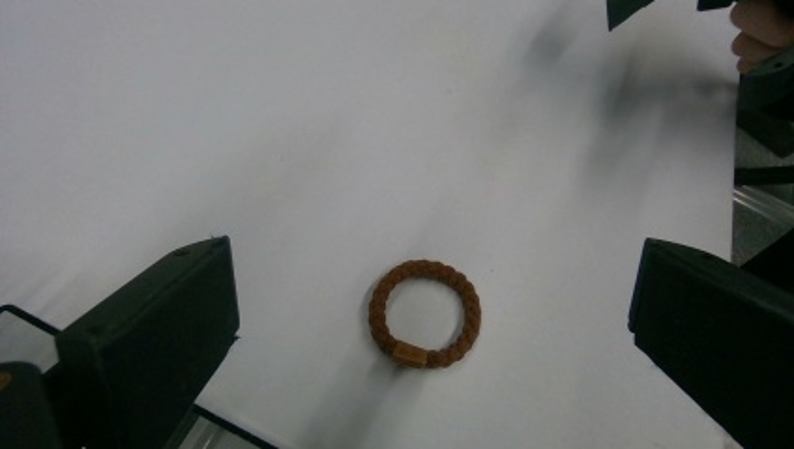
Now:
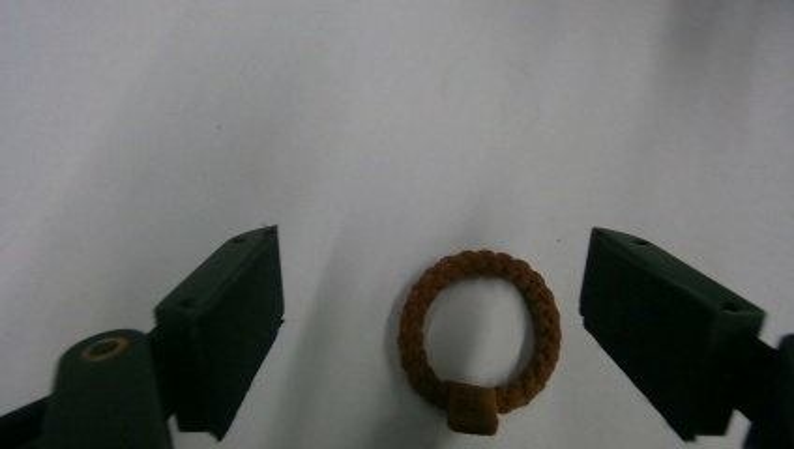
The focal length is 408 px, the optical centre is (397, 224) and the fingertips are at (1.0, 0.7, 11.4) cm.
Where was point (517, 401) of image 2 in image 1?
[441, 359]
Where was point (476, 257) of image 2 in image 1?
[426, 265]
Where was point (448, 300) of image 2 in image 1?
[404, 290]
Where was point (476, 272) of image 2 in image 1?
[424, 275]
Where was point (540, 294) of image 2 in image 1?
[469, 296]
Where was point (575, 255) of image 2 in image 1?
[503, 281]
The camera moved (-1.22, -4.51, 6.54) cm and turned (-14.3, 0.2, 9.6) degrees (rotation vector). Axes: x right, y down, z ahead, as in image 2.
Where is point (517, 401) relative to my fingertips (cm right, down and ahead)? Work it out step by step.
Match in image 1: (441, 359)
Lens distortion: small
Corrected for the turn = (441, 359) rotated by (14.3, -0.2, -9.6) degrees = (450, 244)
Disparity in y = 244 - 401 = -157 px
Pixels from centre = 244 - 224 = 20 px
Depth = (focal length * move down - pixels from centre * move ahead) / disparity = (408 * (-4.51) - 20 * 6.54) / (-157) = (-1840.08 - 130.8) / (-157) = -1970.88 / (-157) = 12.6 cm
Right of the camera = (x - centre x) * depth / focal length = (517 - 397) * 12.6 / 408 = 3.7 cm
Down from the camera = (y - centre y) * depth / focal length = (401 - 224) * 12.6 / 408 = 5.5 cm
From the fingertips = (right, down, depth) - fingertips = (3.7, 5.5, 12.6) - (1.0, 0.7, 11.4) = (2.7, 4.8, 1.2) cm
Between the fingers? no
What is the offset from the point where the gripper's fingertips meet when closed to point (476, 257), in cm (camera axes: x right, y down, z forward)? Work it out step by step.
Match in image 1: (426, 265)
Lens distortion: small
Corrected for the turn = (426, 265) rotated by (14.3, -0.2, -9.6) degrees = (423, 158)
Disparity in y = 158 - 257 = -99 px
Pixels from centre = 158 - 224 = -66 px
Depth = (focal length * move down - pixels from centre * move ahead) / disparity = (408 * (-4.51) - (-66) * 6.54) / (-99) = (-1840.08 - (-431.64)) / (-99) = -1408.44 / (-99) = 14.2 cm
Right of the camera = (x - centre x) * depth / focal length = (476 - 397) * 14.2 / 408 = 2.7 cm
Down from the camera = (y - centre y) * depth / focal length = (257 - 224) * 14.2 / 408 = 1.1 cm
From the fingertips = (right, down, depth) - fingertips = (2.7, 1.1, 14.2) - (1.0, 0.7, 11.4) = (1.7, 0.4, 2.8) cm
Between the fingers? no
